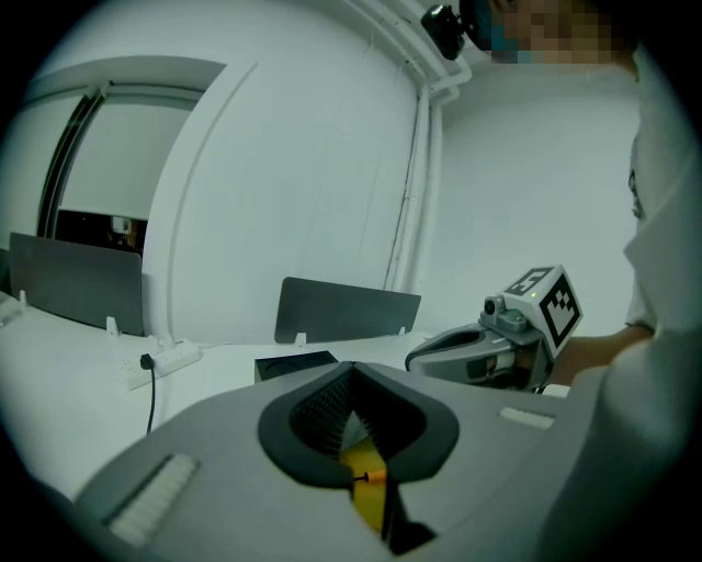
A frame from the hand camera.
**What's the depth to the point at (x=289, y=172)? A rough figure will do. Say it as you would aloud.**
Fifty-four centimetres

**Depth to the point at (x=460, y=269), please. A rough figure will do. Say it as you would aloud.**
Ninety-four centimetres

**Range to the point at (x=475, y=336)? A rough figure will do. Say it as you would aloud.**
Sixteen centimetres

